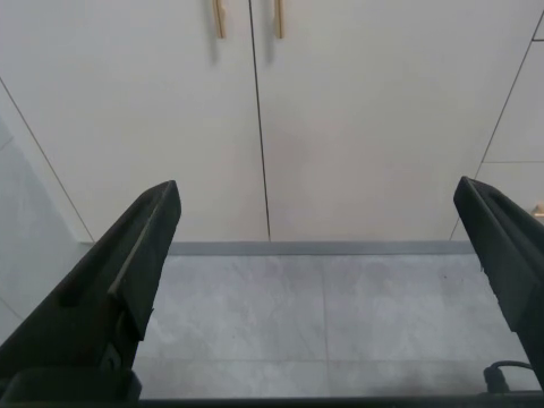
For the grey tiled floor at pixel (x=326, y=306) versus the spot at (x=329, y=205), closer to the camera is the spot at (x=329, y=205).
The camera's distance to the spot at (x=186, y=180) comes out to 73.7 cm.
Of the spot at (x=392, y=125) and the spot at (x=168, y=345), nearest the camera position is the spot at (x=392, y=125).
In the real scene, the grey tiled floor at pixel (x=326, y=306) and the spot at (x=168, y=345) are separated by 38.4 cm, point to point.
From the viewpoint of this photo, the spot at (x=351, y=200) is 76.0 cm away.
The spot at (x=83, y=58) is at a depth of 57.3 cm.
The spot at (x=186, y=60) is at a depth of 56.9 cm.
